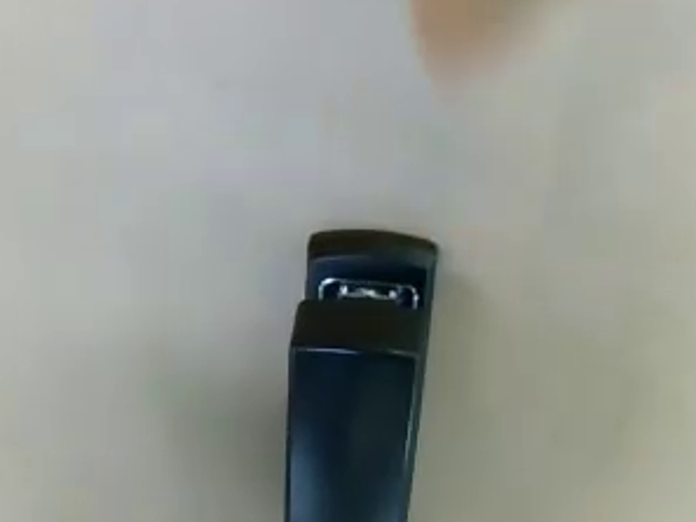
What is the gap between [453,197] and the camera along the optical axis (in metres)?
0.212

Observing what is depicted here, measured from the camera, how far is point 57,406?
23.7cm

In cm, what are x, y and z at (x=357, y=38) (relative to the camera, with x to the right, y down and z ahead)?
(0.3, -5.5, 20.4)

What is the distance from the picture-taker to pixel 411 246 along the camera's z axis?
0.691ft

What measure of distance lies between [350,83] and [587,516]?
138 mm

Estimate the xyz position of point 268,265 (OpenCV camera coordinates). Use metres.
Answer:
(-0.021, 0.001, 0.221)

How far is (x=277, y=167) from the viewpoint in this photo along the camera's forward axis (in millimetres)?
214

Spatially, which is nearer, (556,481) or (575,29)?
(575,29)

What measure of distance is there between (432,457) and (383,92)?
0.100 meters

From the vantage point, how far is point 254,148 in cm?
21.3

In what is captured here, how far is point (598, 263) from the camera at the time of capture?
213 mm

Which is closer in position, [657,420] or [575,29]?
[575,29]

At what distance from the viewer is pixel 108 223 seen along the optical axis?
8.72 inches

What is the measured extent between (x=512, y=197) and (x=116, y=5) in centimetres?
11.2

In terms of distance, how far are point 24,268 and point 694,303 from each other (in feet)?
0.602

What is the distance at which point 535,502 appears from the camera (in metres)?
0.232

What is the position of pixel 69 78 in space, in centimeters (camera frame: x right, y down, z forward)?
(-7.2, -4.9, 21.2)

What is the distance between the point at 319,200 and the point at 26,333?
9.4 centimetres

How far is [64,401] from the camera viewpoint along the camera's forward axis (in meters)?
0.237

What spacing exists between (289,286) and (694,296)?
0.353ft
